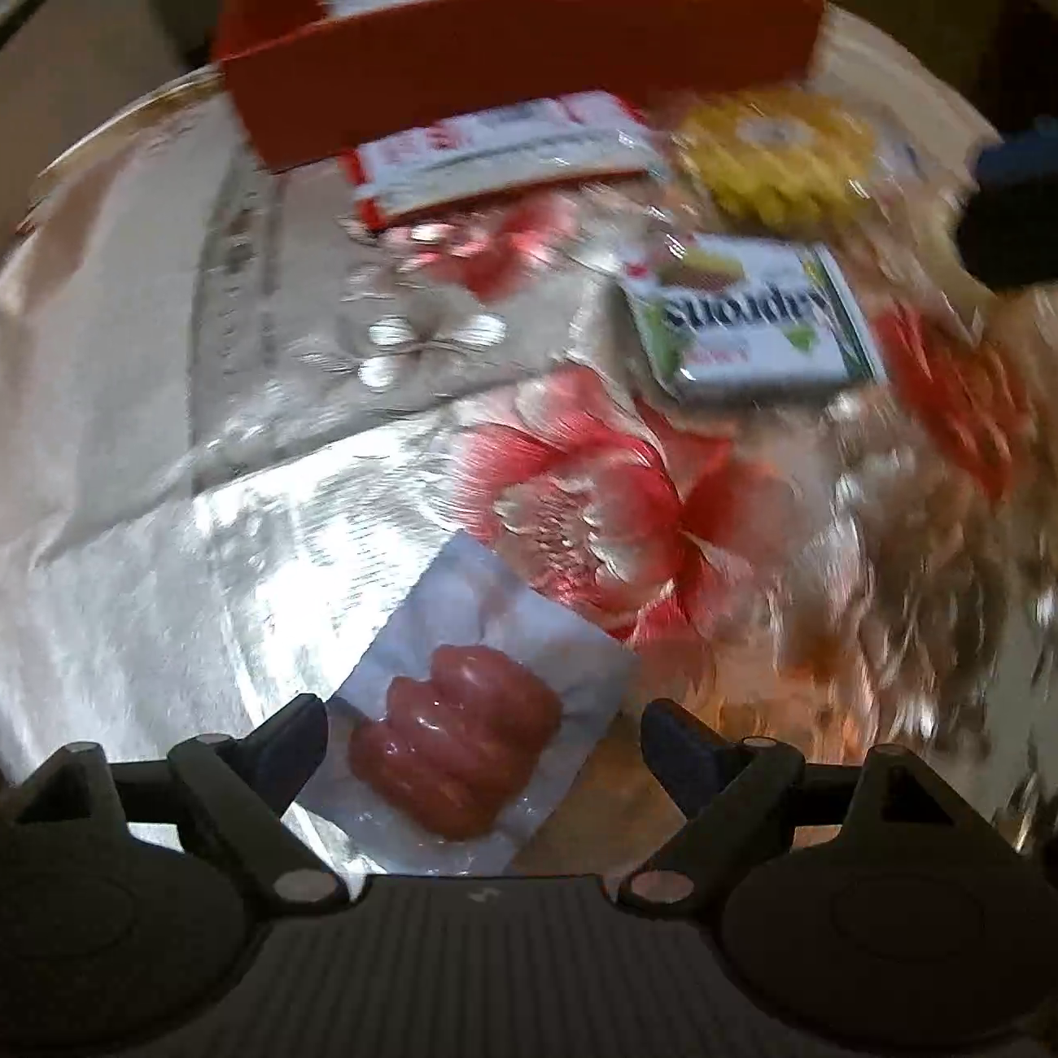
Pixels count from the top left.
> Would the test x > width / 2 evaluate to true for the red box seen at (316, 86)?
No.
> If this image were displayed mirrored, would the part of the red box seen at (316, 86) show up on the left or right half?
Right.
